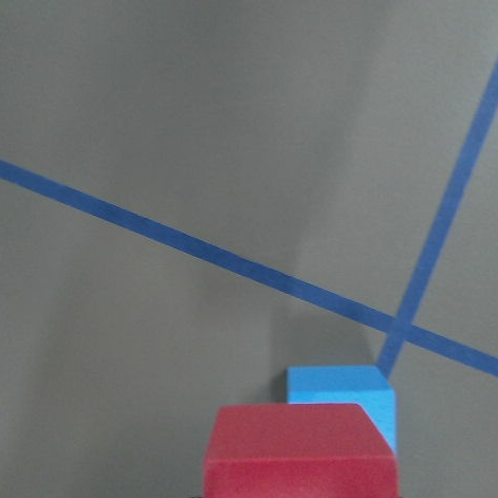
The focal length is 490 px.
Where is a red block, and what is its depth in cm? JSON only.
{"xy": [275, 455], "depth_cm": 12.9}
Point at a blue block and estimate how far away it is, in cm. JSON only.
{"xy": [376, 402], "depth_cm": 22.7}
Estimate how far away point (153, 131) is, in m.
0.279
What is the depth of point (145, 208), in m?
0.280
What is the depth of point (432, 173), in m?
0.272
